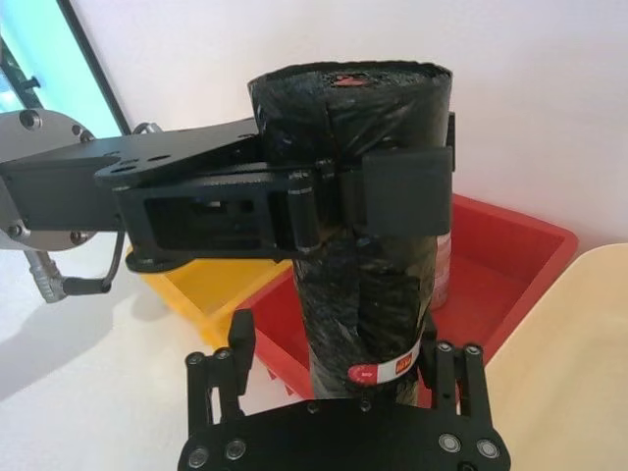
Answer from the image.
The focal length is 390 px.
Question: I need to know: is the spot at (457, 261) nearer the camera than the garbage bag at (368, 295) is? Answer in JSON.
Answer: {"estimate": false}

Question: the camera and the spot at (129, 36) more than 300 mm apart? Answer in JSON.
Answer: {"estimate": true}

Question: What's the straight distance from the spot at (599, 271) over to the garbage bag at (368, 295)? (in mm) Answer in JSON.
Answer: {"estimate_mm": 283}

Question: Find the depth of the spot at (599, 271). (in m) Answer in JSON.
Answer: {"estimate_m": 0.30}

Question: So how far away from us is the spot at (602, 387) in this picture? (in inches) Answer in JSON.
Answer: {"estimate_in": 11}

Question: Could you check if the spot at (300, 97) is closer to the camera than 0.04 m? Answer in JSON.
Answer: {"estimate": false}

